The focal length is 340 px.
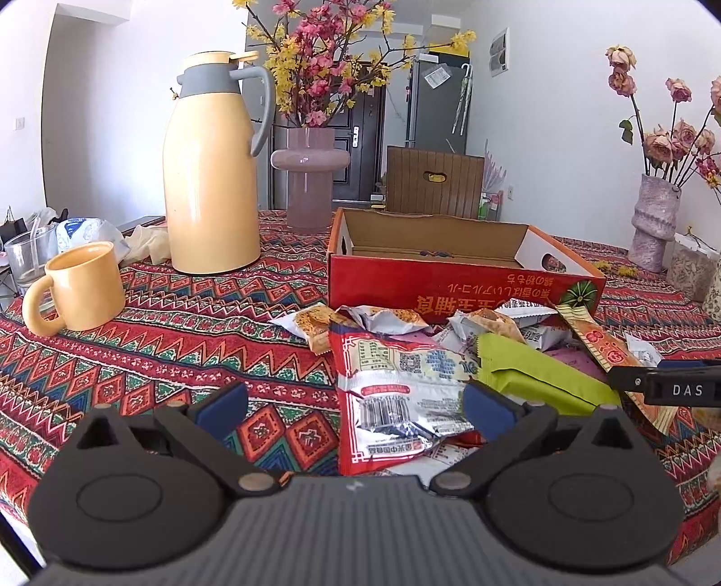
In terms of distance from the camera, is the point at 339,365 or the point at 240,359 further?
the point at 240,359

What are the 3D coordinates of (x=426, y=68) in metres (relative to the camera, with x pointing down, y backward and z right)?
(-2.157, -2.539, 0.654)

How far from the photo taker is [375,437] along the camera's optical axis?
0.170 meters

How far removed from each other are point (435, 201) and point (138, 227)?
109.2 cm

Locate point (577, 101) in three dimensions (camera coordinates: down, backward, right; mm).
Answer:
(-882, -1053, 977)

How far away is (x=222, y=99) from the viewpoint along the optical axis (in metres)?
0.353

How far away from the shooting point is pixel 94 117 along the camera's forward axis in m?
2.281

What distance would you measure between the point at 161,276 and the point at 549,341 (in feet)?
1.591

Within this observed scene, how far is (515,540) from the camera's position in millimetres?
40

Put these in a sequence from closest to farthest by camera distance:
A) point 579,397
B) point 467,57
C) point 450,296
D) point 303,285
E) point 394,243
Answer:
point 579,397 < point 450,296 < point 303,285 < point 394,243 < point 467,57

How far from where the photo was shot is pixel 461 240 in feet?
1.737

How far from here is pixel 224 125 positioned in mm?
363

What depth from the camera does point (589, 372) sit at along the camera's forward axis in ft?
0.778

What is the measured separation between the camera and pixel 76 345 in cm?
26.0

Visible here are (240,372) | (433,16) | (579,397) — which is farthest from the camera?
(433,16)

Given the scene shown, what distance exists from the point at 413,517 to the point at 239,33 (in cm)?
316.4

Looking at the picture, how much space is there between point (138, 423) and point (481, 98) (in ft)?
9.983

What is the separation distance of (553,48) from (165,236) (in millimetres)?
1874

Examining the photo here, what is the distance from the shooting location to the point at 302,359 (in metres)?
0.283

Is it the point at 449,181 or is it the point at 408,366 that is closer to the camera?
the point at 408,366

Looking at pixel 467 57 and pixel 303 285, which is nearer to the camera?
pixel 303 285

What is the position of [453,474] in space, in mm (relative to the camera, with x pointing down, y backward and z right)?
(37, -62, 20)

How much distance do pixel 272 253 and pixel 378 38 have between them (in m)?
4.540
